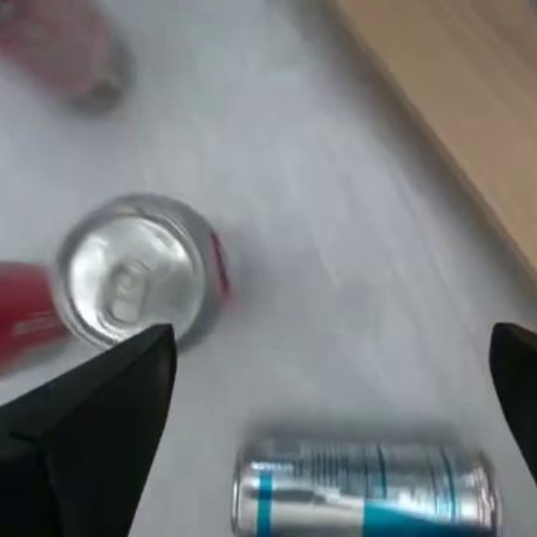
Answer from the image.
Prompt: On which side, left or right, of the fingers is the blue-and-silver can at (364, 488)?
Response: Right

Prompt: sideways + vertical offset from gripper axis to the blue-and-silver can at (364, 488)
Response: Right: 2.7 cm / down: 13.7 cm

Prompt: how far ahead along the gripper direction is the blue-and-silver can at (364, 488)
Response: 9.6 cm

